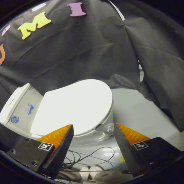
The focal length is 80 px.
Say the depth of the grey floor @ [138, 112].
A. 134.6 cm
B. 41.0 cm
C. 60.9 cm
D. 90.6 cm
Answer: C
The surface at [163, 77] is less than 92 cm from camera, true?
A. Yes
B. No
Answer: A
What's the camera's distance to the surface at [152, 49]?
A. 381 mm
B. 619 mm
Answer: A
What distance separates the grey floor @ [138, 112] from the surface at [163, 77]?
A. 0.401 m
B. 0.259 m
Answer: A
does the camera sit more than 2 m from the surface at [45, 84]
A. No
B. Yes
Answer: A
